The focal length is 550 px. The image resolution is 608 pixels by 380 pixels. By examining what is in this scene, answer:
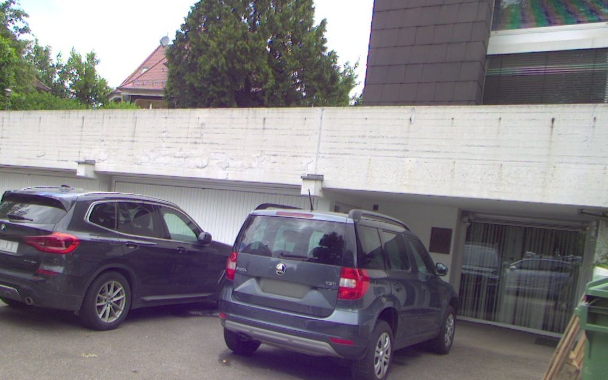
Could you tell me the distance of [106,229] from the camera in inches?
253

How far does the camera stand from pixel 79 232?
19.8 feet

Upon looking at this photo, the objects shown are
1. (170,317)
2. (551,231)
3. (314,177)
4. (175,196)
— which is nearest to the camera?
(170,317)

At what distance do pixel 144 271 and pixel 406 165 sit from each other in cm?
441

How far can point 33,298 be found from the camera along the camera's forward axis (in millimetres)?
5651

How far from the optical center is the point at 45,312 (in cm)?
689

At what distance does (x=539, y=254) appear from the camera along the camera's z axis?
10.7m

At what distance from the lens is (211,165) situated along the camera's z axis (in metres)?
10.4

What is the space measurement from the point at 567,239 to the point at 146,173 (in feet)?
29.7

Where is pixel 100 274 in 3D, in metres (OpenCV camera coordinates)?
(-2.38, 0.94, 6.14)

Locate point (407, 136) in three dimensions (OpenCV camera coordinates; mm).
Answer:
(1574, -784, 8982)

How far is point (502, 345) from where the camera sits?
8.76 m

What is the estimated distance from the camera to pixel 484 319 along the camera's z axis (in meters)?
11.1

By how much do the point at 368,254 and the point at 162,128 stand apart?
22.9 ft

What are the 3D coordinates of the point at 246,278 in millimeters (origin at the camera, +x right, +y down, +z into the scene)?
(-602, 870, 5581)

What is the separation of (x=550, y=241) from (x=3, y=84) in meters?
14.3

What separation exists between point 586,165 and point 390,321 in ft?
12.9

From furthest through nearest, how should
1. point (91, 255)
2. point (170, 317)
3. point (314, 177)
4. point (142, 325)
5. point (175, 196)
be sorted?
point (175, 196), point (314, 177), point (170, 317), point (142, 325), point (91, 255)

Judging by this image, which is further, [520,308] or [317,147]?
[520,308]

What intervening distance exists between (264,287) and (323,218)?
4612 mm

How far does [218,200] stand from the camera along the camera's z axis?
11.0 m

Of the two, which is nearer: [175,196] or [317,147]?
[317,147]

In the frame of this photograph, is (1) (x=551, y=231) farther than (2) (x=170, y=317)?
Yes
